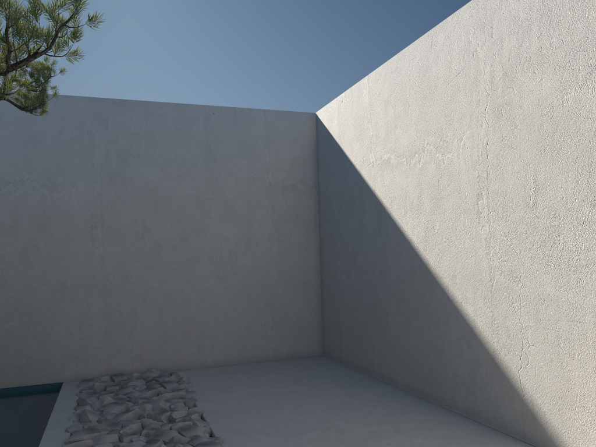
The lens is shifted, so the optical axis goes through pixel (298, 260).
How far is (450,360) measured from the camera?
3.66 metres

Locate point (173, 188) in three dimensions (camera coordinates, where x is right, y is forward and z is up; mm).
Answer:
(-1279, 5297, 747)

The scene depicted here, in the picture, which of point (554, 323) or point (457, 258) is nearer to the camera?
point (554, 323)

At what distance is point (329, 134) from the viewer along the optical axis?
5.49 meters

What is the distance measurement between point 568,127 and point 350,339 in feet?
9.97

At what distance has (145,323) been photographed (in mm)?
5196

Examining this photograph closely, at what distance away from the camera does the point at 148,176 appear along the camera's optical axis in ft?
17.1

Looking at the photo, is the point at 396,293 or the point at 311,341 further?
the point at 311,341

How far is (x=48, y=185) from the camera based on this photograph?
16.1 ft

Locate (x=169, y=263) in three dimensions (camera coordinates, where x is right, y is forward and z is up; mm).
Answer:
(-1317, 5283, -32)

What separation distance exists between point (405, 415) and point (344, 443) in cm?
67

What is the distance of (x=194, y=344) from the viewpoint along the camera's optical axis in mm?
5365

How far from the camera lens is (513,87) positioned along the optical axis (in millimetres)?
3018

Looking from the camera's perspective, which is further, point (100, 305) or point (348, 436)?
point (100, 305)

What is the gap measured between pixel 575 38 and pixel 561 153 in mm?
576

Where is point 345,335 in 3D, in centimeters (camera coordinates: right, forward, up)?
(49, 529, -77)

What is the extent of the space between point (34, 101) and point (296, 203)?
3231mm

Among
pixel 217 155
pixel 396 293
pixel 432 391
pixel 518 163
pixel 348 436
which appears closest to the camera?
pixel 518 163

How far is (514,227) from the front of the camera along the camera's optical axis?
3.05m

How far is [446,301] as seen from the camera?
3684 mm

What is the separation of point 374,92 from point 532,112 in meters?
1.91

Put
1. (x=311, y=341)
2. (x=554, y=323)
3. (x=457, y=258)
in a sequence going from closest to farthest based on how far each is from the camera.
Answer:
(x=554, y=323) → (x=457, y=258) → (x=311, y=341)

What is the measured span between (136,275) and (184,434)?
230 centimetres
